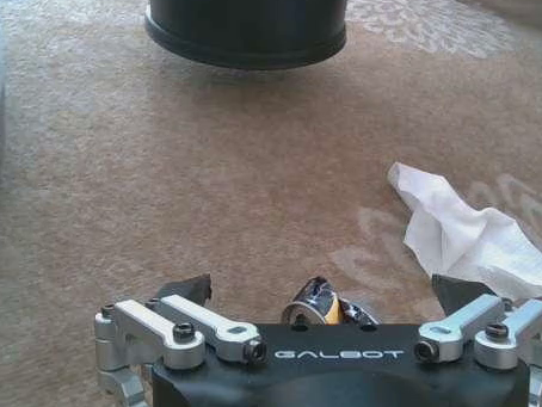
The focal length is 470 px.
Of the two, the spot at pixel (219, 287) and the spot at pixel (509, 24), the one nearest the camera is the spot at pixel (219, 287).
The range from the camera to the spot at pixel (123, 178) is 38.4 centimetres.
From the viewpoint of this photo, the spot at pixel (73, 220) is 34.4 centimetres away.
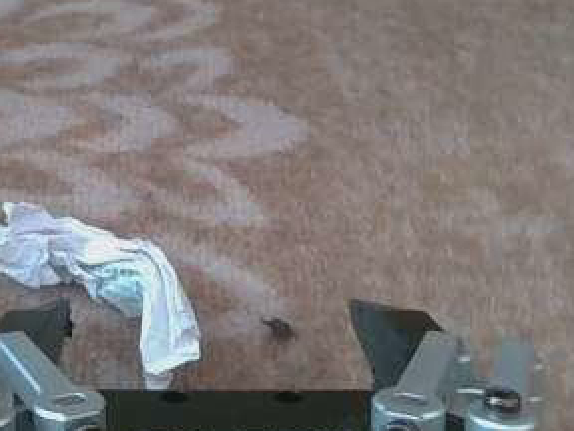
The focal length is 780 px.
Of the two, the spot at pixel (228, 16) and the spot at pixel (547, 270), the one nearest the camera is the spot at pixel (547, 270).
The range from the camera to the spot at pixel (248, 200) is 27.5 centimetres.
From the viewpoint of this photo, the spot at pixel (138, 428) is 13.6 centimetres away.
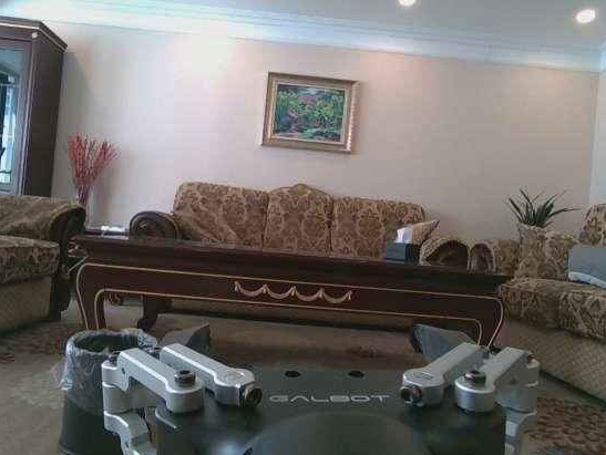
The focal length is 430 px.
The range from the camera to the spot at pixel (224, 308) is 267.3 centimetres.
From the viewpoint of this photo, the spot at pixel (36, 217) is 218.7 centimetres away.
